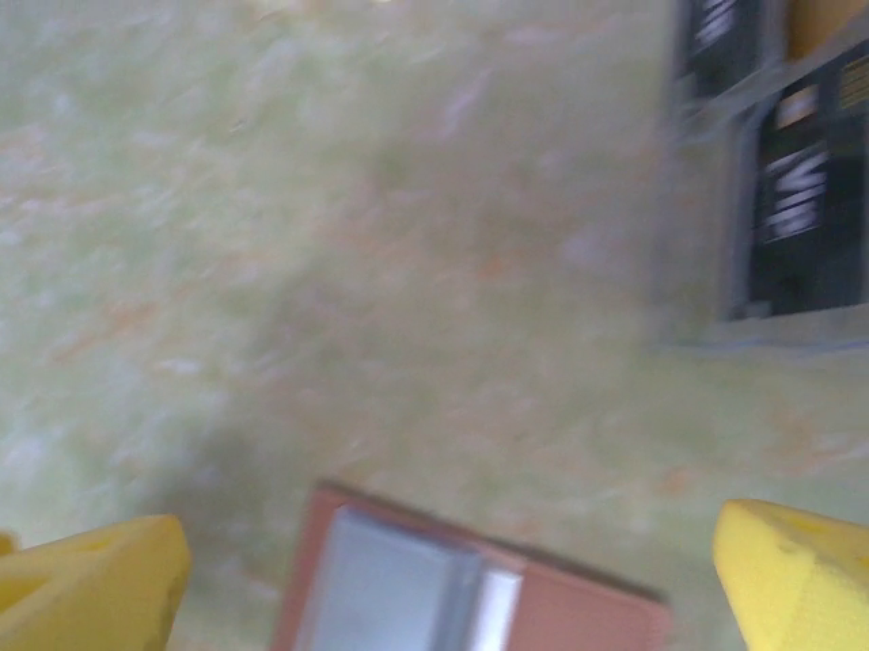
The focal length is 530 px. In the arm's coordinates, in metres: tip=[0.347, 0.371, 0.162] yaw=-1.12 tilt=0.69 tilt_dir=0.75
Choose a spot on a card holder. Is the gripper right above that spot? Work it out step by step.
Card holder: pixel (462, 585)
Going straight down, the gripper lands at: (529, 479)
Gap right in the picture ≈ -0.030 m
Gap up in the picture ≈ -0.042 m
Picture right, in the arm's axes = (cos(yaw), sin(yaw)) = (cos(-1.12), sin(-1.12)) = (0.436, -0.900)
Picture up, in the arm's axes = (-sin(yaw), cos(yaw)) = (0.900, 0.436)
Move = gap right * picture right + gap up * picture up = -0.030 * (0.436, -0.900) + (-0.042) * (0.900, 0.436) = (-0.051, 0.009) m
Goal = tip + move = (0.347, 0.371) + (-0.051, 0.009) = (0.296, 0.380) m
Distance to move = sqrt((-0.051)^2 + 0.009^2) = 0.052 m
Lined up (within 0.02 m)? 0.052 >= 0.02, so no
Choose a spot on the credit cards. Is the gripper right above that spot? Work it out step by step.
Credit cards: pixel (800, 189)
Going straight down, the gripper lands at: (529, 479)
Gap right in the picture ≈ 0.103 m
Gap up in the picture ≈ 0.097 m
Picture right, in the arm's axes = (cos(yaw), sin(yaw)) = (cos(-1.12), sin(-1.12)) = (0.436, -0.900)
Picture up, in the arm's axes = (-sin(yaw), cos(yaw)) = (0.900, 0.436)
Move = gap right * picture right + gap up * picture up = 0.103 * (0.436, -0.900) + 0.097 * (0.900, 0.436) = (0.132, -0.050) m
Goal = tip + move = (0.347, 0.371) + (0.132, -0.050) = (0.479, 0.321) m
Distance to move = sqrt(0.132^2 + (-0.050)^2) = 0.141 m
Lined up (within 0.02 m)? 0.141 >= 0.02, so no
